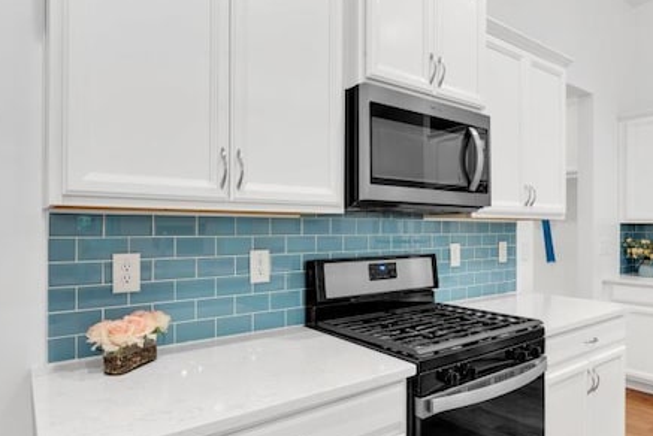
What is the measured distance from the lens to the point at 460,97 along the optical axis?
1.90m

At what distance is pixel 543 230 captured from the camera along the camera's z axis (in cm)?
404

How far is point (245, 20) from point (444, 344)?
1.21m

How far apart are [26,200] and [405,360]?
1216mm

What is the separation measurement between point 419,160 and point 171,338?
3.66ft

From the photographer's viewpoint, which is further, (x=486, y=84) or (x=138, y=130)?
(x=486, y=84)

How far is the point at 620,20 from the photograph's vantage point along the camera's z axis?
4.10 metres

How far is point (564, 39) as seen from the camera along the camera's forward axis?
3459 mm

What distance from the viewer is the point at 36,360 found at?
1.29m

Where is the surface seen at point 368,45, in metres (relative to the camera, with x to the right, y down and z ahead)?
(0.15, -0.60, 1.60)

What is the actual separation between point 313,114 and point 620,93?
12.3ft

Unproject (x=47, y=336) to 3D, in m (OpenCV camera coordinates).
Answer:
(-0.83, 0.35, 1.31)

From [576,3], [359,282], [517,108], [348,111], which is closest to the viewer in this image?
[348,111]

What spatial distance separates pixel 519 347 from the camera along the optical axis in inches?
66.8

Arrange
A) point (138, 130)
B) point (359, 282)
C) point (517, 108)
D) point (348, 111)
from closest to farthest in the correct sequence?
point (138, 130), point (348, 111), point (359, 282), point (517, 108)

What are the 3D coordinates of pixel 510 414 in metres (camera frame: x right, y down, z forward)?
(0.68, 0.73, 1.63)

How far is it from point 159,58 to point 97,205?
1.41 ft

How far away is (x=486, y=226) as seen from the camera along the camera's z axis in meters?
2.65

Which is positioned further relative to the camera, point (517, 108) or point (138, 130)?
point (517, 108)

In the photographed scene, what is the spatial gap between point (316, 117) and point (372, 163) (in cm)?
26

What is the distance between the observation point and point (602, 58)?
3878mm

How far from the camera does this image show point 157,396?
109cm
